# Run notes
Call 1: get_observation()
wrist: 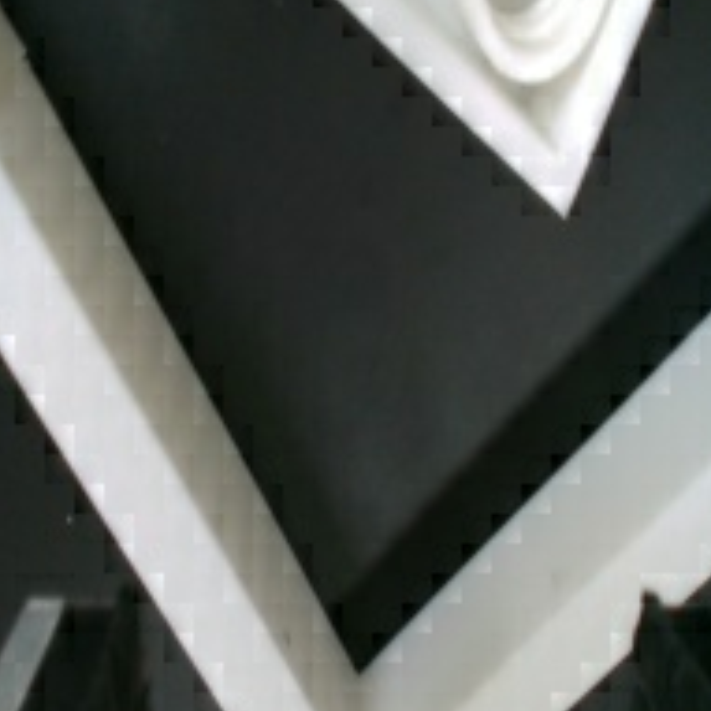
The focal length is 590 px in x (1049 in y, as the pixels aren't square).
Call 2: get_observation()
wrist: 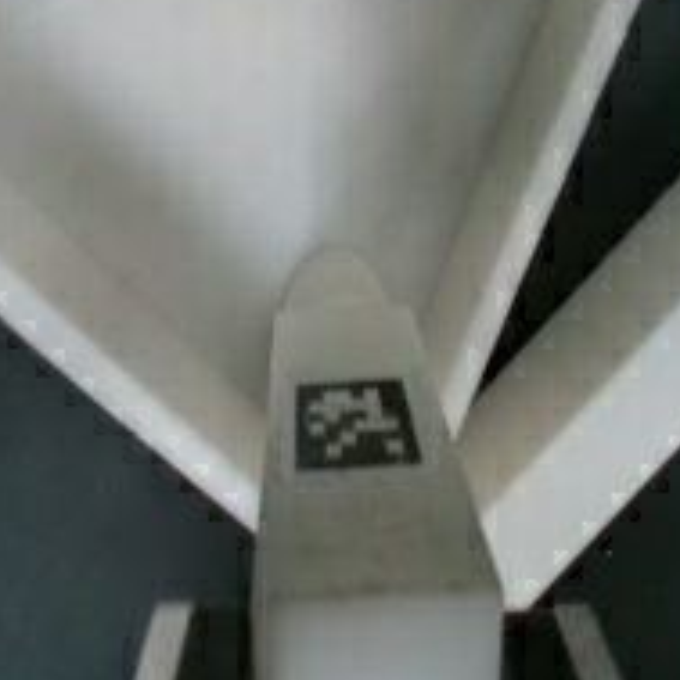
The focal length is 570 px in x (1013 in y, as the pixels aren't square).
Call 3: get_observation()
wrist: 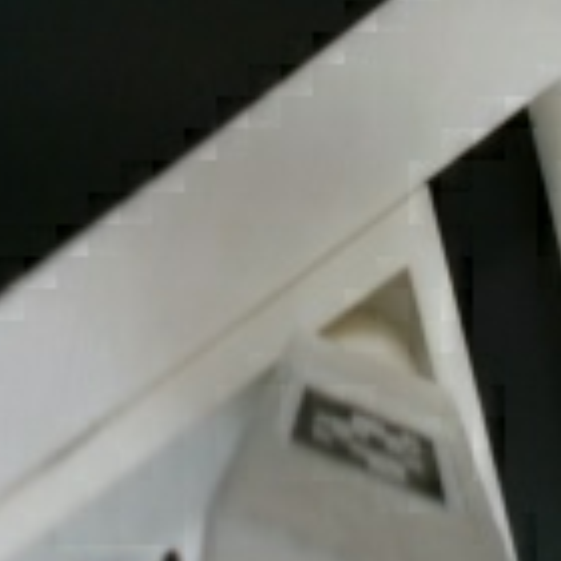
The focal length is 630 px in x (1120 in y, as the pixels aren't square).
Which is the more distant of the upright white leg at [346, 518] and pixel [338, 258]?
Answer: Pixel [338, 258]
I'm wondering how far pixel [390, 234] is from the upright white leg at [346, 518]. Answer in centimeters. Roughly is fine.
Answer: 6 centimetres
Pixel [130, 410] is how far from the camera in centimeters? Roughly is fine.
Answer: 13 centimetres
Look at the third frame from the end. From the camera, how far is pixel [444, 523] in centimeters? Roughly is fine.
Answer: 19 centimetres
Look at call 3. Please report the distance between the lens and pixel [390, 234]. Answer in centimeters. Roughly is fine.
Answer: 12 centimetres
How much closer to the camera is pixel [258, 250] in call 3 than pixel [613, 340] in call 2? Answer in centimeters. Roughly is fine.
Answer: 2 centimetres
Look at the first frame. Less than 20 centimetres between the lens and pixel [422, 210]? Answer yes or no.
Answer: Yes
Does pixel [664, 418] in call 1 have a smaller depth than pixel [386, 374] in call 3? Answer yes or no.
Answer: No
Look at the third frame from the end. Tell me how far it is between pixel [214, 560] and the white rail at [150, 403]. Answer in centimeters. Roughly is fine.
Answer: 3 centimetres
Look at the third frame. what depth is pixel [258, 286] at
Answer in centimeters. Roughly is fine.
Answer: 12 centimetres
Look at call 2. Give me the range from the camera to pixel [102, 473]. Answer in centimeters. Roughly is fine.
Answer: 16 centimetres
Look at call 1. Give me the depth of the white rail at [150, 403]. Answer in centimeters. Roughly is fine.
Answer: 15 centimetres
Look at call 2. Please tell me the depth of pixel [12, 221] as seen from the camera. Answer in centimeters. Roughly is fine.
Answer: 13 centimetres
